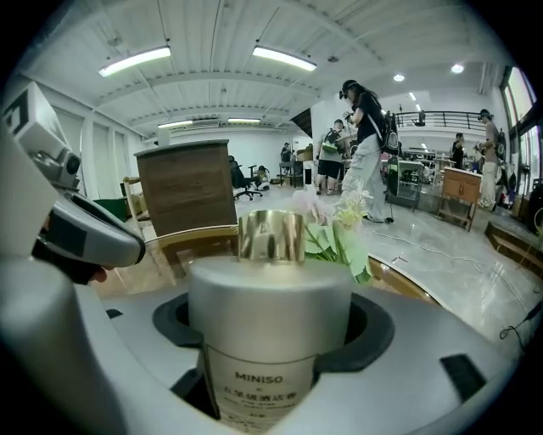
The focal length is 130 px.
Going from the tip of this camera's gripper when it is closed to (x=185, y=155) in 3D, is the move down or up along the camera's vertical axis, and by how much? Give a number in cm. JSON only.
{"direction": "up", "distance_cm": 34.8}

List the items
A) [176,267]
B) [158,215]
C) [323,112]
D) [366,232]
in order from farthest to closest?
[323,112] → [366,232] → [158,215] → [176,267]

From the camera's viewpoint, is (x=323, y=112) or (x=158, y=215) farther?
(x=323, y=112)

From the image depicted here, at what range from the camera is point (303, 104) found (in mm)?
3239

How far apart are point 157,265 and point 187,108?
4.920 m

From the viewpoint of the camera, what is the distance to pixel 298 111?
3.732m

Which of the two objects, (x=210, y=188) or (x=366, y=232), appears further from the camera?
(x=366, y=232)

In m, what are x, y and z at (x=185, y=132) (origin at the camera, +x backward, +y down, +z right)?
(-3.926, -3.232, -3.221)

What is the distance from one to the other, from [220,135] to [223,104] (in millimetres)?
1482

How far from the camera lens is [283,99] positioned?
3246 millimetres

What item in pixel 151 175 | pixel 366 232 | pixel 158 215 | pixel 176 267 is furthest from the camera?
pixel 366 232

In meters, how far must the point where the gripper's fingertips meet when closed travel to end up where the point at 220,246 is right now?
0.240

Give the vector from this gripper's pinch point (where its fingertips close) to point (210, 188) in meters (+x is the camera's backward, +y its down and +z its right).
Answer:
(-0.521, -0.197, -0.295)

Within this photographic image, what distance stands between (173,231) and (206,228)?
47.4cm

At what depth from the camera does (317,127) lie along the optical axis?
329.9 centimetres

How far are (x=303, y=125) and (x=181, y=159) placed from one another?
17.970 ft

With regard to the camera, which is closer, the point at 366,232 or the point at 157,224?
the point at 157,224

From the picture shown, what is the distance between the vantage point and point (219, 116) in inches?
153.18

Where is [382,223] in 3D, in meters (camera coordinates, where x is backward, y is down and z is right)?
(-1.207, 0.084, 1.318)

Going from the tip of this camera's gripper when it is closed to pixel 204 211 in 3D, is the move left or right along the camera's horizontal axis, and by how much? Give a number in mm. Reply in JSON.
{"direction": "left", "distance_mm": 336}

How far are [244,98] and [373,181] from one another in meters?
4.092

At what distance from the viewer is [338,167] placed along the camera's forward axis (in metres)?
2.531

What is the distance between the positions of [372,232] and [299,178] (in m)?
3.479

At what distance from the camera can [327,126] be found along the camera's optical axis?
296.7 centimetres

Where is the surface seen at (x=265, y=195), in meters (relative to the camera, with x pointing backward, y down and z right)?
(-3.150, -0.494, -0.092)

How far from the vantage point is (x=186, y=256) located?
297 millimetres

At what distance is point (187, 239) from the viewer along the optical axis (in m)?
0.293
